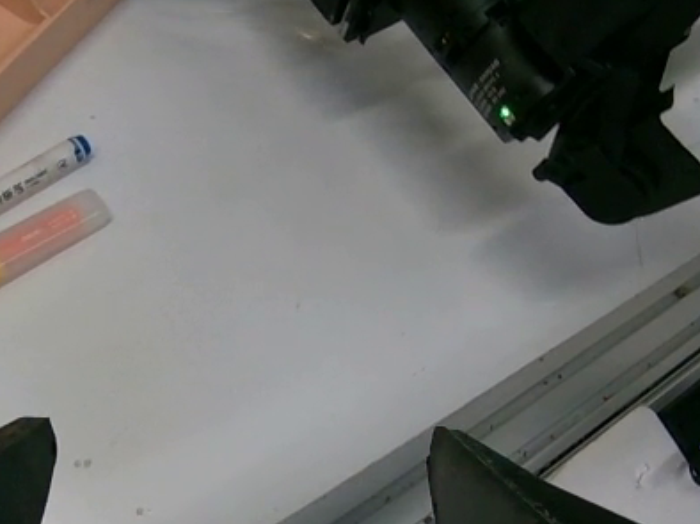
[request] If the gripper's shell got scuffed by the blue-capped marker near <70, 157>, which side, right or left in the camera's view, would the scuff least likely be on?
[reply] Right.
[request] A graduated filter darkens the photo progressively toward its top edge. Which of the yellow-orange highlighter near <25, 246> or the blue-capped marker near <70, 157> gets darkened more?
[reply] The blue-capped marker.
